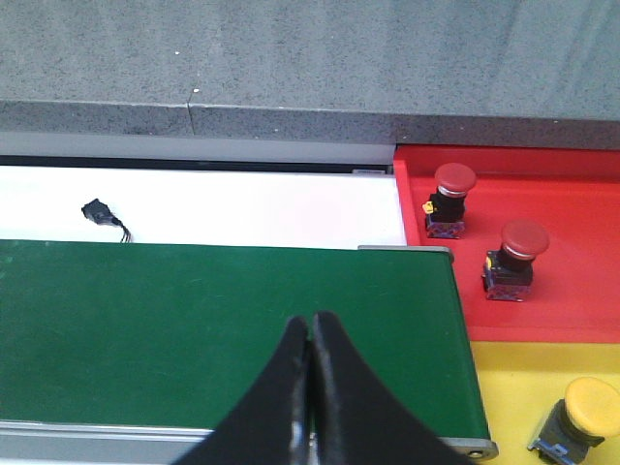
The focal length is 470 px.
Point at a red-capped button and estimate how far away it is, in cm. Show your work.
Position in the image: (524, 236)
Opposite edges: (502, 239), (548, 239)
Apparent size = 548 - 502 = 46 px
True size ≈ 3.6 cm
Depth = focal length × true size / apparent size = 470 × 3.6 / 46 = 36.8 cm
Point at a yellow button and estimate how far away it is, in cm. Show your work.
Position in the image: (593, 401)
Opposite edges: (592, 378), (592, 435)
Apparent size = 435 - 378 = 57 px
True size ≈ 3.6 cm
Depth = focal length × true size / apparent size = 470 × 3.6 / 57 = 29.7 cm
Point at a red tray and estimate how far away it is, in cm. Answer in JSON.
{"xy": [567, 189], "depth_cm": 54.2}
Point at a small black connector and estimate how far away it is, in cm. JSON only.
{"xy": [95, 210], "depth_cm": 50.5}
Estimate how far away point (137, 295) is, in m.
0.364
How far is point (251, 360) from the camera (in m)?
0.329
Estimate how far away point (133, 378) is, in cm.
31.9
